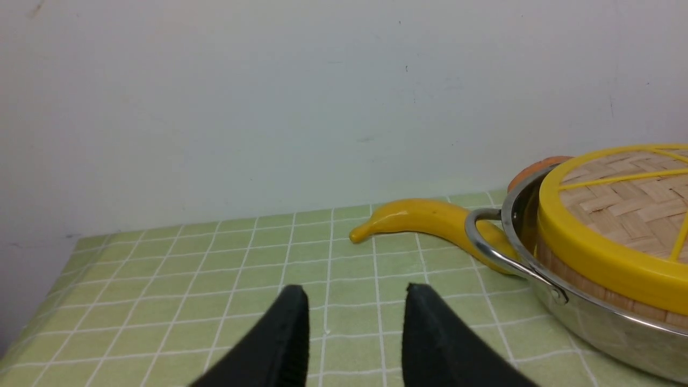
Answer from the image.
Distance of the spot at x=7, y=56 from the lens (centimeters)? Answer: 51.0 centimeters.
what depth is the pot @ x=591, y=328 at
In centimeters, please. Answer: 32.6 centimeters.
If I'm looking through this camera, how far away is the spot at x=90, y=130 (centimeters)? Answer: 55.1 centimeters.
Report the depth value at the spot at x=10, y=66. In centimeters, please. Answer: 51.6 centimeters.
Along the viewing direction, how far away is the spot at x=335, y=160 (centimeters)? Answer: 57.6 centimeters.
which one closer to camera, the spot at x=487, y=313 or the spot at x=382, y=191? Answer: The spot at x=487, y=313.
Camera-to-spot at x=273, y=182 range (centimeters)? Answer: 58.8 centimeters.
